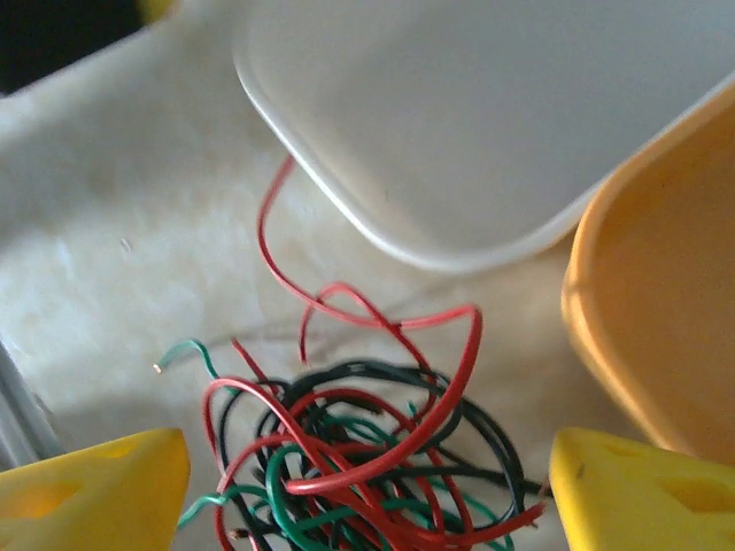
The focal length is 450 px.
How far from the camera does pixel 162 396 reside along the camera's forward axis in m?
0.23

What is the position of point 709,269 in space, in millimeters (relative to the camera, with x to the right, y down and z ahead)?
(146, -5, 191)

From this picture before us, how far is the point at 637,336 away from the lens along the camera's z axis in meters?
0.19

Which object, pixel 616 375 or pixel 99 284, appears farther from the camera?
pixel 99 284

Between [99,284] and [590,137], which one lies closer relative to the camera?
[590,137]

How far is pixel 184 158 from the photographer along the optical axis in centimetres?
25.3

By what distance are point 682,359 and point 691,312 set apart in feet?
0.07

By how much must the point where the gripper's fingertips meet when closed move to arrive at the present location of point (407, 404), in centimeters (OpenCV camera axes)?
(1.7, 2.1, 11.0)

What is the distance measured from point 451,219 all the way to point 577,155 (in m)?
0.07

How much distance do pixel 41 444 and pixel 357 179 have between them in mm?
213

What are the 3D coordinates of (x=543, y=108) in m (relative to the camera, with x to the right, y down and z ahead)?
(0.086, -0.084, 0.220)

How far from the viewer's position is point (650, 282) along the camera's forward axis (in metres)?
0.20

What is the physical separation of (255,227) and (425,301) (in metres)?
0.10

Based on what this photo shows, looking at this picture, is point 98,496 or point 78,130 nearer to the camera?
point 98,496

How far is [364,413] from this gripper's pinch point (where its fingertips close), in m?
0.11

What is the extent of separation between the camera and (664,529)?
6.1 cm

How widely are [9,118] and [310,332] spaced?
0.24m

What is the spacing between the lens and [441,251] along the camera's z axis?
213 millimetres

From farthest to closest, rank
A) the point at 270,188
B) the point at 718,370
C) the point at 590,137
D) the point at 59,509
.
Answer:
the point at 270,188 > the point at 590,137 > the point at 718,370 > the point at 59,509

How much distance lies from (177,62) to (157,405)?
0.20 m

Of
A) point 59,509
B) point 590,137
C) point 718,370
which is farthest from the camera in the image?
point 590,137

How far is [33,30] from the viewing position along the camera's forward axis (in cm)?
8.7

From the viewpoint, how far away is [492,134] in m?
0.22

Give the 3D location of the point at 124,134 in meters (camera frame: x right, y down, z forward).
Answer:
(-0.143, -0.086, 0.264)

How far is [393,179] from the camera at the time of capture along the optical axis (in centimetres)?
22.6

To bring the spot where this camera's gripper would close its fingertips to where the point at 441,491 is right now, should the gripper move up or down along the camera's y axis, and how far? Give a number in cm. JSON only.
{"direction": "down", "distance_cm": 5.1}

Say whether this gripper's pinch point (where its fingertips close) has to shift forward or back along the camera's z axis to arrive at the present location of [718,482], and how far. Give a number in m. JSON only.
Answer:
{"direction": "back", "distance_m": 0.023}
